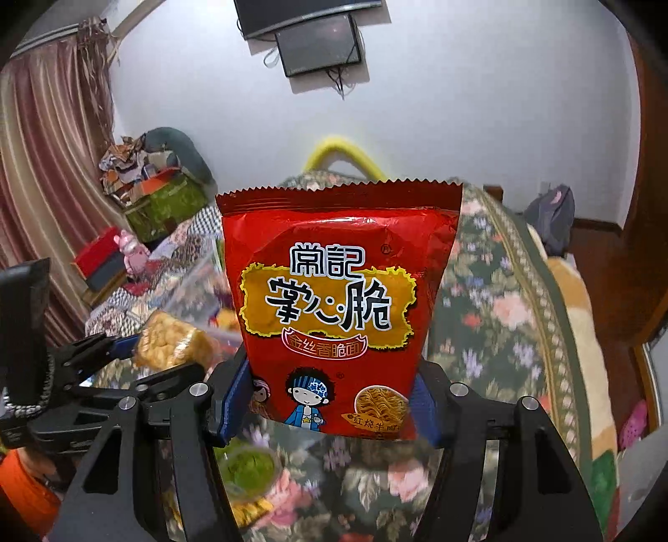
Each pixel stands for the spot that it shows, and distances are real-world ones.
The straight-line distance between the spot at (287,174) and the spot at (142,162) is 1.05 m.
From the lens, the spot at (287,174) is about 1.47 m away.
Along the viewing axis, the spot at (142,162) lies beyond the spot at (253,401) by 1.21 m.
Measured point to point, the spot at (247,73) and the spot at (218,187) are 0.82 m apart.
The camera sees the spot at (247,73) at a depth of 1.06 m.
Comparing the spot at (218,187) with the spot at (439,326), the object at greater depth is the spot at (218,187).
